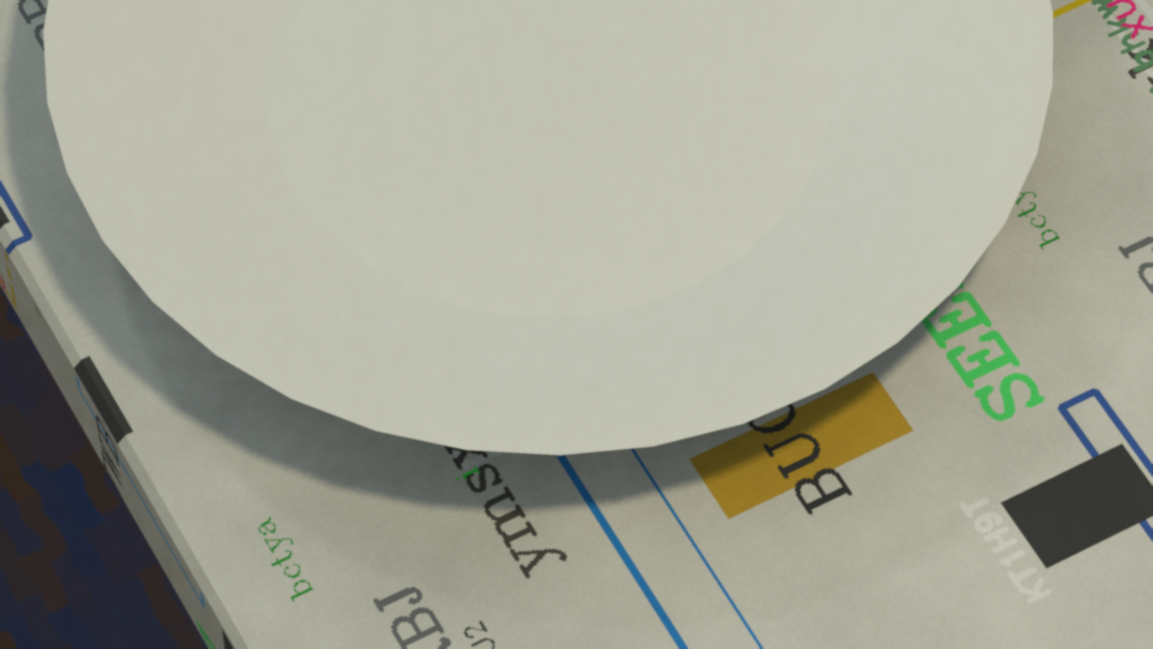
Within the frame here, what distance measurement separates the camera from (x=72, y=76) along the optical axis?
0.94 meters

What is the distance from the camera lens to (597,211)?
940 millimetres

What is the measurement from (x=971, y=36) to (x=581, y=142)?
0.09 meters

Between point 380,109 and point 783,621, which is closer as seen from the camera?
point 783,621

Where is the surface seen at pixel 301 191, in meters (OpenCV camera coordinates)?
(-0.059, -0.028, 0.942)

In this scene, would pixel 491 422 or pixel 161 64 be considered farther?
pixel 161 64

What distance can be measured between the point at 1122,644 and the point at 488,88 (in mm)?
187

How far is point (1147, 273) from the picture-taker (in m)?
0.94

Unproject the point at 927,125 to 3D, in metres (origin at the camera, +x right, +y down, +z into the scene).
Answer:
(0.075, -0.043, 0.941)

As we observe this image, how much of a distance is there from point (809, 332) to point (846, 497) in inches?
1.37

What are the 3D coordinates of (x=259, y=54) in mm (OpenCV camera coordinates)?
(-69, -59, 961)

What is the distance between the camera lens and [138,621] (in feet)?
6.36

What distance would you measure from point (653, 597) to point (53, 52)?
0.17m

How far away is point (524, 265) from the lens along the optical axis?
932 millimetres

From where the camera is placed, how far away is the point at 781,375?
0.90 meters

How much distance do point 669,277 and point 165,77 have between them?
4.64 inches

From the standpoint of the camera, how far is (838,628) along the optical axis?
88.9 centimetres

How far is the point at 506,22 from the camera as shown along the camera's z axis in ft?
3.17

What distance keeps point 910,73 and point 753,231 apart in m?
0.05

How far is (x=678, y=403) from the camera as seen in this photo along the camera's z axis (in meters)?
0.89
